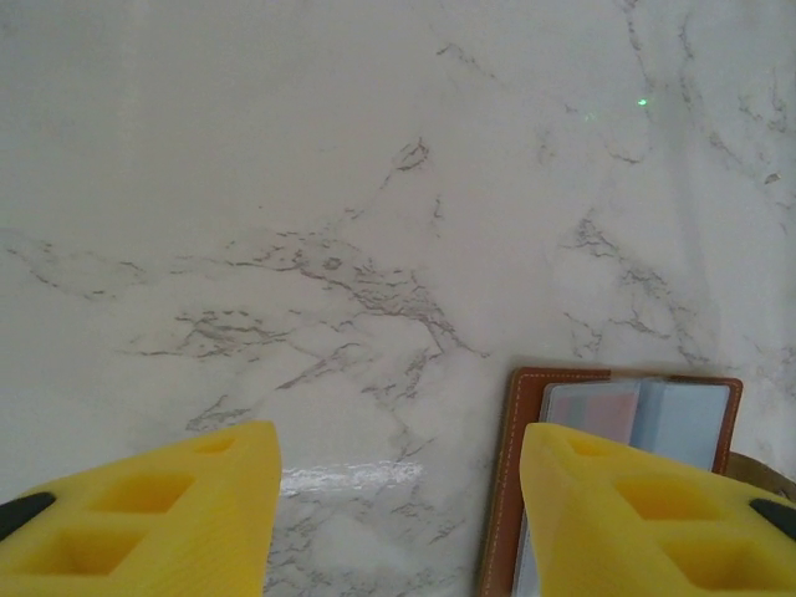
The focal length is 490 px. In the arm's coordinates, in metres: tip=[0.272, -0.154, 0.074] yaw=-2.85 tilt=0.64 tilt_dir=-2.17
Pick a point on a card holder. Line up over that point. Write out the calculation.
Card holder: at (516, 423)
Where the gripper would land: (298, 367)
Error right in the picture ≈ 0.084 m
Error up in the picture ≈ -0.031 m
Picture right, in the arm's axes = (cos(yaw), sin(yaw)) = (cos(-2.85), sin(-2.85)) = (-0.958, -0.287)
Picture up, in the arm's axes = (-sin(yaw), cos(yaw)) = (0.287, -0.958)
Move = error right × picture right + error up × picture up = 0.084 × (-0.958, -0.287) + (-0.031) × (0.287, -0.958) = (-0.089, 0.006) m
New position = tip + move = (0.272, -0.154) + (-0.089, 0.006) = (0.183, -0.148) m
Distance to move = √((-0.089)² + 0.006²) = 0.089 m
Lined up to begin with (within 0.02 m)? 0.089 ≥ 0.02, so no
